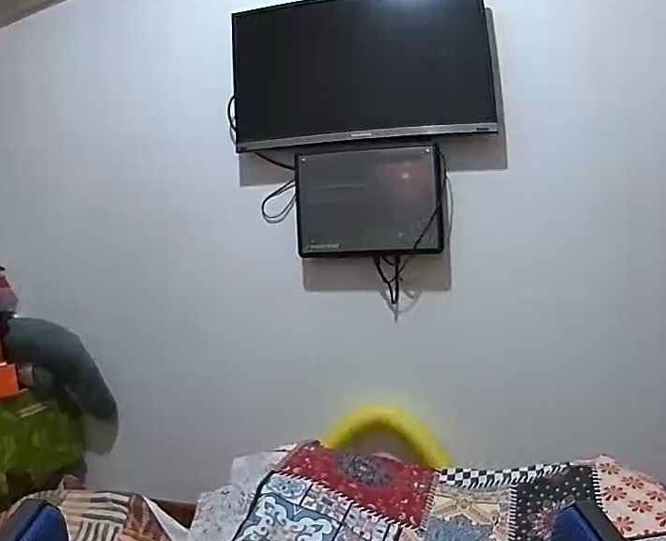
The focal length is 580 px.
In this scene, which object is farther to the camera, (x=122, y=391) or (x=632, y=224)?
(x=122, y=391)

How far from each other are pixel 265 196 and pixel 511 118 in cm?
73.3

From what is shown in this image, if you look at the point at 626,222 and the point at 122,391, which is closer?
the point at 626,222

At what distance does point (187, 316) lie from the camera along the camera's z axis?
1758mm

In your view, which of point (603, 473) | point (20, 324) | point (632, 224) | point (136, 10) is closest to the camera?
point (603, 473)

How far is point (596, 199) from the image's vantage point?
4.761 feet

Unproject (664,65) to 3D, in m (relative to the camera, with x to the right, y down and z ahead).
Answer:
(0.932, -0.606, 1.380)

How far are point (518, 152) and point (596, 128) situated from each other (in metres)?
0.24

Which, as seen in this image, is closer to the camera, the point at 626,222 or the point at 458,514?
the point at 458,514

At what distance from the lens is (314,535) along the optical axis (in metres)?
0.74

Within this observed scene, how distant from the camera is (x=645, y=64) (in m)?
1.40

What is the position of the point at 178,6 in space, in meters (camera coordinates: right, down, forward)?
(-0.492, -0.886, 1.733)

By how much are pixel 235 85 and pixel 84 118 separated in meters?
0.61

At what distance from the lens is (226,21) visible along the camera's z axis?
1692 millimetres

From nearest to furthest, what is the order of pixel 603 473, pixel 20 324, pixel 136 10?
pixel 603 473 < pixel 20 324 < pixel 136 10

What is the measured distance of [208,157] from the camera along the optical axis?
5.649ft

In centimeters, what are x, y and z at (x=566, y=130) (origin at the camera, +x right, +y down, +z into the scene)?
(63.4, -39.5, 146.5)

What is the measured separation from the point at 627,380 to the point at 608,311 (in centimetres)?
20.2

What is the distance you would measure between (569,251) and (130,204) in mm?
1334

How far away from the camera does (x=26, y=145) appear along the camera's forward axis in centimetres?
190.1

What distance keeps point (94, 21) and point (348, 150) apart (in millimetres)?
1085

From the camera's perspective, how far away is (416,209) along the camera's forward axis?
59.33 inches

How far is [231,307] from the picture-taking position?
5.643ft
